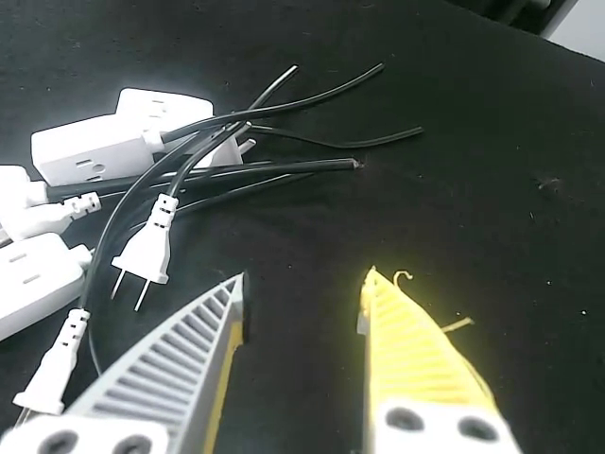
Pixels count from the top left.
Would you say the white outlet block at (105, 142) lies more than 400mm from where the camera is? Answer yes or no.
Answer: no
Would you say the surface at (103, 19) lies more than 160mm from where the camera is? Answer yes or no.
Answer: yes
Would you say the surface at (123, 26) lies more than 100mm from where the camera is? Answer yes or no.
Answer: yes
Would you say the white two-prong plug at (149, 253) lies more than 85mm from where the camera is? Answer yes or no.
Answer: yes
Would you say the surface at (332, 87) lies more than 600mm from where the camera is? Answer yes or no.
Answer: no
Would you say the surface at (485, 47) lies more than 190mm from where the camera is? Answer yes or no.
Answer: yes
